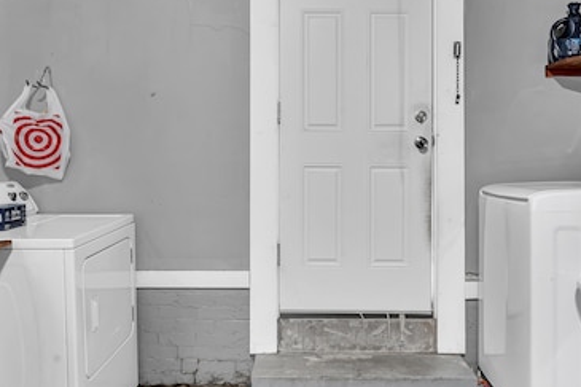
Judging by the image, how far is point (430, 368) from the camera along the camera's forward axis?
2.39m

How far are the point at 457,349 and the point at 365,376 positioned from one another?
499mm

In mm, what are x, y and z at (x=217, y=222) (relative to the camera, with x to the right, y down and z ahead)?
(-336, 125, 2521)

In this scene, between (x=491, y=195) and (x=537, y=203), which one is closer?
(x=537, y=203)

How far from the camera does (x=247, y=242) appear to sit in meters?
2.53

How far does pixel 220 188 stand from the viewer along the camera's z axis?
2508mm

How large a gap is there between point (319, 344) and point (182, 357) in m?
0.62

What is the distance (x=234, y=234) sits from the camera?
2.53 meters

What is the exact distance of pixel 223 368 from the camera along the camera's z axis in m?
2.57

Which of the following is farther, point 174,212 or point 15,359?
point 174,212

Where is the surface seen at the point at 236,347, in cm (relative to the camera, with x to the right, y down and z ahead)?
(-25, 69, 255)

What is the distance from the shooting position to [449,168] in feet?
8.07

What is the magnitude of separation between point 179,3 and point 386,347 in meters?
1.80

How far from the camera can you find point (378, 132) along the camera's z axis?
2.45m

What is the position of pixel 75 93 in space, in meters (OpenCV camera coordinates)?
(-0.98, -0.46, 2.44)

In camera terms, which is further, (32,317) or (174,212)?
(174,212)

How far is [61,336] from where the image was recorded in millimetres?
1868

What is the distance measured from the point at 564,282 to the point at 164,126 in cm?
171

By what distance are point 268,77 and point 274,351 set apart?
1.22 metres

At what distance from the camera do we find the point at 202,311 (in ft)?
8.35

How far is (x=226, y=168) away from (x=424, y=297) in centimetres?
106
